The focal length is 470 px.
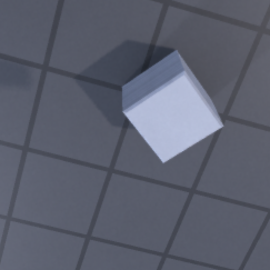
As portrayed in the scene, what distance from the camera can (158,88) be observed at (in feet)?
0.616

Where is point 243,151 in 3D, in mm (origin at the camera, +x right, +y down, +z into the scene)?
(53, 8, 235)

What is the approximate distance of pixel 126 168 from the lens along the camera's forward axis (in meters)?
0.238

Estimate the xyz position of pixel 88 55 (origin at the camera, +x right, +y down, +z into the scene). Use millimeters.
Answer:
(-21, -36, 210)

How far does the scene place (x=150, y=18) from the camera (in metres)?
0.204

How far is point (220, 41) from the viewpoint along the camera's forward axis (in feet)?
0.688

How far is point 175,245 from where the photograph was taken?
261 mm

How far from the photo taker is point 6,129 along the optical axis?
22.5cm

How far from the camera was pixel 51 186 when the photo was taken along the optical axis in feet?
0.790

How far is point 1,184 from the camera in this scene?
239 millimetres

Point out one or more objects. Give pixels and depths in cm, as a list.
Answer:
- cube [169, 107]: 19.1 cm
